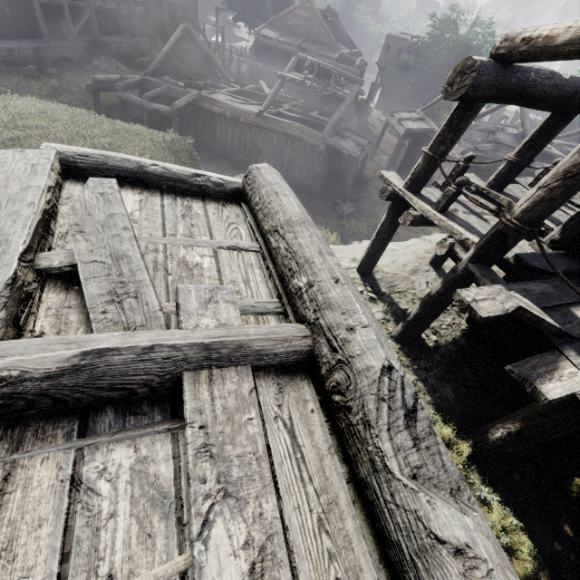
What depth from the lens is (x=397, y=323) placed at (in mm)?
6867

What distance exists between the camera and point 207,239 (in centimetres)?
273

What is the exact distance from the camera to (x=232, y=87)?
79.8 feet

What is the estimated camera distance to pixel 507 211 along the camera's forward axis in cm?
413

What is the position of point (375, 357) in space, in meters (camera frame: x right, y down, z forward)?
(0.51, 0.41, 1.74)

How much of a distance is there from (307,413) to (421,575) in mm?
843

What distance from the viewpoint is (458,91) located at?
181 inches

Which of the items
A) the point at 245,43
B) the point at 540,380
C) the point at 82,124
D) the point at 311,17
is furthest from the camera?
the point at 245,43

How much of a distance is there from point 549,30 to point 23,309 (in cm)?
635

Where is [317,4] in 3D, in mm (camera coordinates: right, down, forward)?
(6725, -69350, 70562)

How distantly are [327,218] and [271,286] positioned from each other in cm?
1657

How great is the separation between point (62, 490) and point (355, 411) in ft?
4.64

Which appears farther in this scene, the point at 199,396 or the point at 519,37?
the point at 519,37

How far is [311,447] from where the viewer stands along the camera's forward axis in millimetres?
1650

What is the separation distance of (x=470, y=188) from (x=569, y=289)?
141 inches

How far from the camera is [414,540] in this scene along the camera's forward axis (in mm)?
1284

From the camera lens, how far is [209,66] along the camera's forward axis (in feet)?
84.5

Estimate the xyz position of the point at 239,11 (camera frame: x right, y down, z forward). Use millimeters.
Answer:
(-6601, -36576, 38062)

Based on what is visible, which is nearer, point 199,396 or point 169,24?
point 199,396

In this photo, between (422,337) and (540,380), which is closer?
(540,380)

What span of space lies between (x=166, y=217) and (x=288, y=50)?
1434 inches

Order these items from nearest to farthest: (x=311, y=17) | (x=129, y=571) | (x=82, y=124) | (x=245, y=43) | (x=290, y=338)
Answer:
(x=129, y=571)
(x=290, y=338)
(x=82, y=124)
(x=311, y=17)
(x=245, y=43)

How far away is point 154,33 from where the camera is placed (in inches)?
1275
